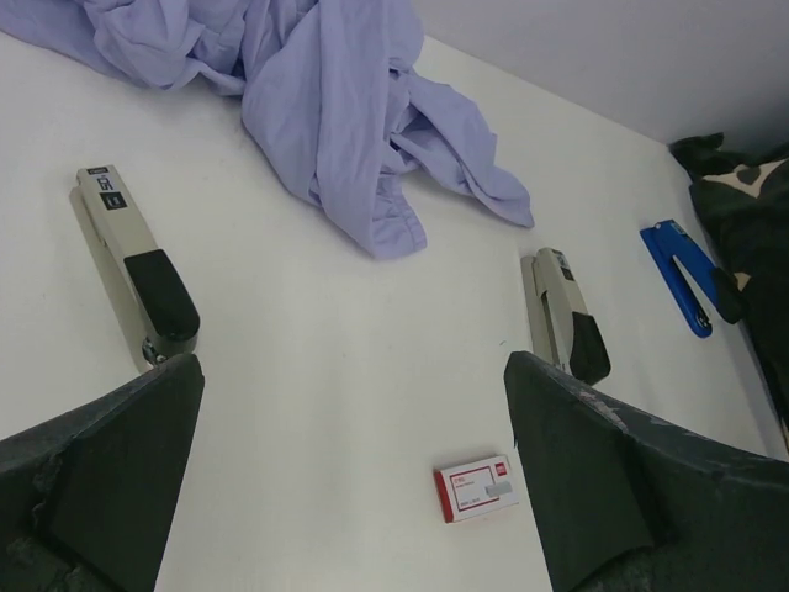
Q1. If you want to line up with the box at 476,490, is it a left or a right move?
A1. right

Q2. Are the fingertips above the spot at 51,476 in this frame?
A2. yes

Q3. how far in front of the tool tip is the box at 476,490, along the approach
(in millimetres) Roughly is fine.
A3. about 67 mm

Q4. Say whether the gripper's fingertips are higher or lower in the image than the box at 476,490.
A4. higher

